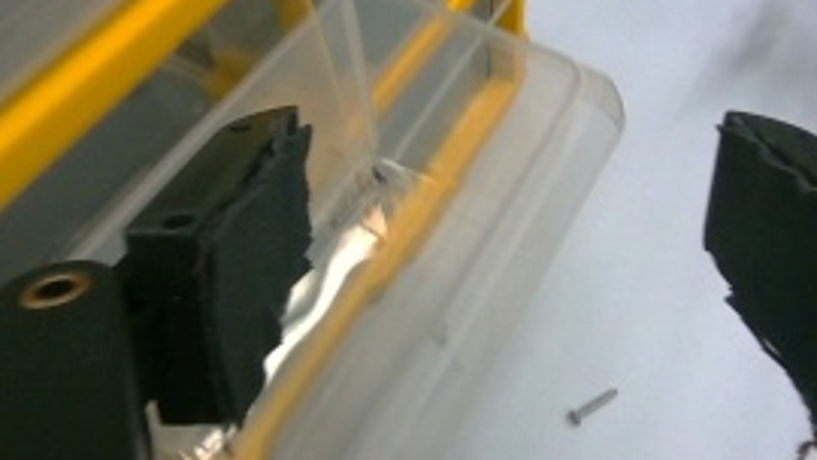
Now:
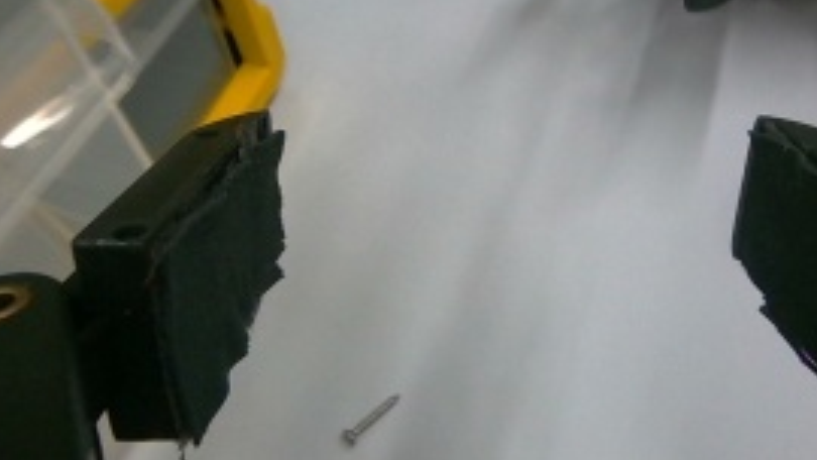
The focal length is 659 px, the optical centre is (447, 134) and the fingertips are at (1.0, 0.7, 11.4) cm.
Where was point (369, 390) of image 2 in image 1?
[591, 380]
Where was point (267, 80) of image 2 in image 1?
[512, 93]
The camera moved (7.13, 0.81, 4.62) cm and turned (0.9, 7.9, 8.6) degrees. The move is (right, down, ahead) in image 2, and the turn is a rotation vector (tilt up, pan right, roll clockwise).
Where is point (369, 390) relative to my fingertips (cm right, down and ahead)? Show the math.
In image 1: (591, 380)
Lens distortion: small
Without the rotation = (591, 380) rotated by (-0.9, -7.9, -8.6) degrees = (534, 369)
Shift in x = 534 − 369 = 165 px
Pixels from centre = 534 − 447 = 87 px
Depth = (focal length × move right − pixels from centre × move ahead) / shift = (659 × 7.13 − 87 × 4.62) / 165 = (4698.67 − 401.94) / 165 = 4296.73 / 165 = 26.0 cm
Right of the camera = (x − centre x) × depth / focal length = (369 − 447) × 26.0 / 659 = -3.1 cm
Down from the camera = (y − centre y) × depth / focal length = (390 − 134) × 26.0 / 659 = 10.1 cm
From the fingertips = (right, down, depth) − fingertips = (-3.1, 10.1, 26.0) − (1.0, 0.7, 11.4) = (-4.1, 9.4, 14.6) cm
Between the fingers? no
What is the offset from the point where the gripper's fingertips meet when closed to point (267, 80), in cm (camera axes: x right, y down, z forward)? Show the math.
In image 1: (512, 93)
Lens distortion: small
Without the rotation = (512, 93) rotated by (-0.9, -7.9, -8.6) degrees = (415, 101)
Shift in x = 415 − 267 = 148 px
Pixels from centre = 415 − 447 = -32 px
Depth = (focal length × move right − pixels from centre × move ahead) / shift = (659 × 7.13 − (-32) × 4.62) / 148 = (4698.67 − (-147.84)) / 148 = 4846.51 / 148 = 32.7 cm
Right of the camera = (x − centre x) × depth / focal length = (267 − 447) × 32.7 / 659 = -8.9 cm
Down from the camera = (y − centre y) × depth / focal length = (80 − 134) × 32.7 / 659 = -2.7 cm
From the fingertips = (right, down, depth) − fingertips = (-8.9, -2.7, 32.7) − (1.0, 0.7, 11.4) = (-9.9, -3.4, 21.3) cm
Between the fingers? no
